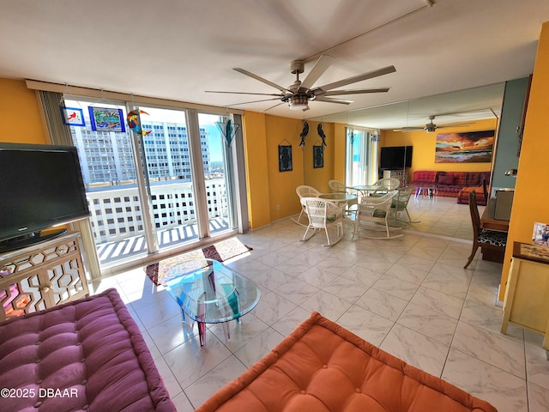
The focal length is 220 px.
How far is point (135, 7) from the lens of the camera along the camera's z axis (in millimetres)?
1328

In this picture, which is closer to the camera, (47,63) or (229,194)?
(47,63)

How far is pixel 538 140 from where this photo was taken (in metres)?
1.76

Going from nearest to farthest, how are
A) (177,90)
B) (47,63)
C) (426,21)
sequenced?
(426,21)
(47,63)
(177,90)

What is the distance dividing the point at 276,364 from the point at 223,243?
3.09m

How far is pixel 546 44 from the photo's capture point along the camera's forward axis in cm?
166

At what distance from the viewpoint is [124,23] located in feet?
4.85

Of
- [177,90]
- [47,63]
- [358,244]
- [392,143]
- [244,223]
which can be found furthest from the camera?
[392,143]

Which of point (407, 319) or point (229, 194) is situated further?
point (229, 194)

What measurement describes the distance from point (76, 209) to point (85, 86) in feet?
4.91

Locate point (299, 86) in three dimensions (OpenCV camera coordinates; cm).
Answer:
(23, -109, 204)

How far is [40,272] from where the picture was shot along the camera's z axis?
1922 mm

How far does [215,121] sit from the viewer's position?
409 cm

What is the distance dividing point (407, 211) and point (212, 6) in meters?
4.53

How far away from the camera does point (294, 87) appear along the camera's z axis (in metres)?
2.06

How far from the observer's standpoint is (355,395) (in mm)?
981

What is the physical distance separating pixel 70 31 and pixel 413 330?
3465 millimetres

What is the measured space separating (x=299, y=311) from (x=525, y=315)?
69.8 inches

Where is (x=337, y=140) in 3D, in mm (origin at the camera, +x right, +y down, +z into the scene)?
(1581, -1645, 5617)

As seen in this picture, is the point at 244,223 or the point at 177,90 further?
the point at 244,223

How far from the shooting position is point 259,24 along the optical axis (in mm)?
1547

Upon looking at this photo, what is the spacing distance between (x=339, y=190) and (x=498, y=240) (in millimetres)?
3047

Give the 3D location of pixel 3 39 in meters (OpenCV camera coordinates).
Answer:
(-1.92, -1.18, 1.59)
